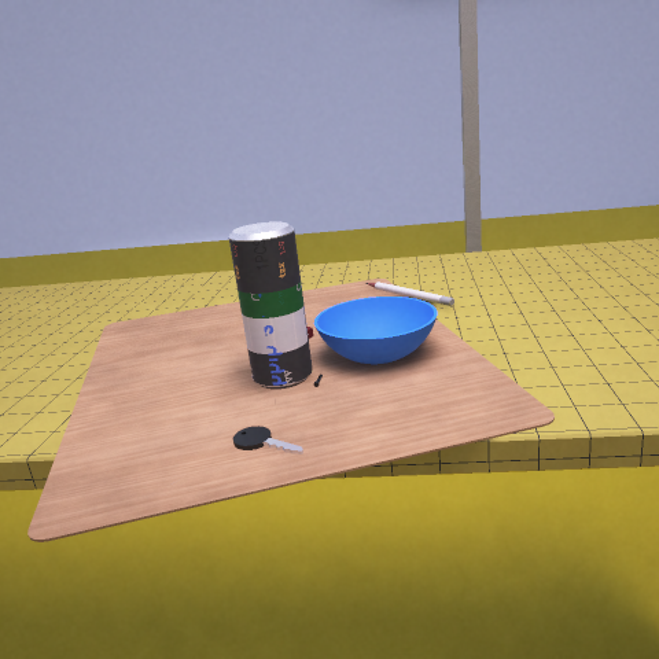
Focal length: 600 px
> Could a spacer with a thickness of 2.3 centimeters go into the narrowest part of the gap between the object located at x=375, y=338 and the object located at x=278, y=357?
no
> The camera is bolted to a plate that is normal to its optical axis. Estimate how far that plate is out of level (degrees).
about 69°
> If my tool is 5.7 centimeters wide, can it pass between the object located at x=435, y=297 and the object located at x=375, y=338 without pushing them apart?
yes
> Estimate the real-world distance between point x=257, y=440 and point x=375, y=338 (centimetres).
about 13.3 centimeters
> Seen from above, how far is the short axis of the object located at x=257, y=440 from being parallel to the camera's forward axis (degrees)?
about 19°
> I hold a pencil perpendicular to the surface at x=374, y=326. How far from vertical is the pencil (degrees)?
about 46°
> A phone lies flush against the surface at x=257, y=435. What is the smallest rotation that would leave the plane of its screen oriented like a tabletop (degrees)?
about 1°
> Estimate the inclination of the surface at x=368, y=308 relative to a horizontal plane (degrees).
about 66°
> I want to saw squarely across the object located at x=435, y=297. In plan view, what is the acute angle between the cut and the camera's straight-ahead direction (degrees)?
about 50°
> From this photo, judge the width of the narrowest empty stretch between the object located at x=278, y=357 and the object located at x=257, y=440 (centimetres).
about 6.4 centimeters
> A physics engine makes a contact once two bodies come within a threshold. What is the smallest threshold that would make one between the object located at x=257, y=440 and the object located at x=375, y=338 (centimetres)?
about 10.6 centimeters
